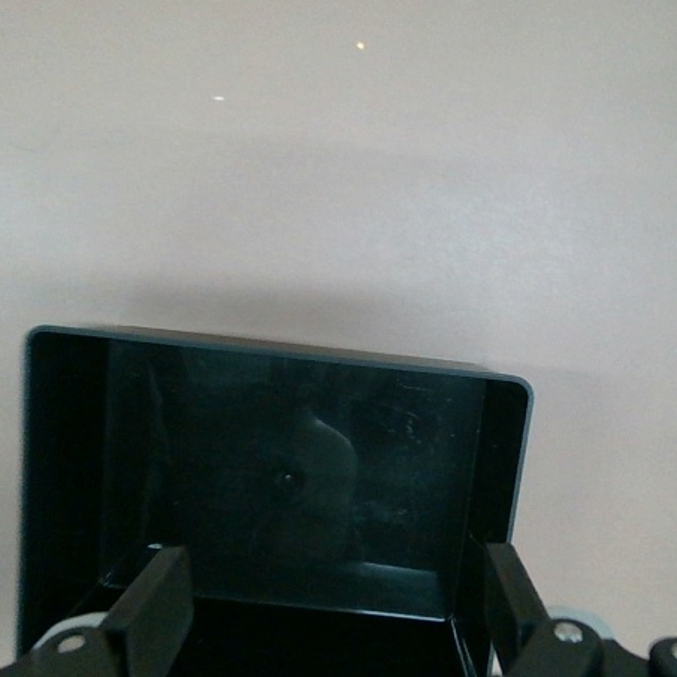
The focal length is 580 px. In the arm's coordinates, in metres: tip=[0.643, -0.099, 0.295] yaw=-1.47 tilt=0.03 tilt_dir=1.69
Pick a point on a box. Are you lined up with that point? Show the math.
Box: at (334, 486)
Where the gripper would land: (368, 382)
Gap right in the image ≈ -0.030 m
Gap up in the image ≈ -0.085 m
Image right, in the arm's axes = (cos(yaw), sin(yaw)) = (cos(-1.47), sin(-1.47)) = (0.101, -0.995)
Image up, in the arm's axes = (-sin(yaw), cos(yaw)) = (0.995, 0.101)
Move = gap right × image right + gap up × image up = -0.030 × (0.101, -0.995) + (-0.085) × (0.995, 0.101) = (-0.088, 0.021) m
Goal = tip + move = (0.643, -0.099) + (-0.088, 0.021) = (0.555, -0.078) m
Length of the move = √((-0.088)² + 0.021²) = 0.090 m
Lined up (within 0.02 m)? 0.090 ≥ 0.02, so no
